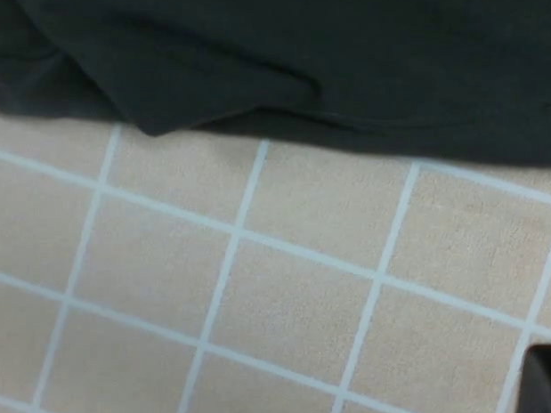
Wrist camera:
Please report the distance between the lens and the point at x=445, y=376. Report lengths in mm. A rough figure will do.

249 millimeters

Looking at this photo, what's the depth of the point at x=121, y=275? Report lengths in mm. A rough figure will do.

260 millimeters

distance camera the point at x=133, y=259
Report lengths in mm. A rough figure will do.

259 millimeters

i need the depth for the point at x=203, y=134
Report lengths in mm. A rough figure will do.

253 millimeters

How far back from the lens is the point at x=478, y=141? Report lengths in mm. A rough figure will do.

240 millimeters

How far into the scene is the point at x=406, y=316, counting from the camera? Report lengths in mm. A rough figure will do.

249 millimeters

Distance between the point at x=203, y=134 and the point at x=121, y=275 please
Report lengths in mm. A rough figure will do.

53 millimeters

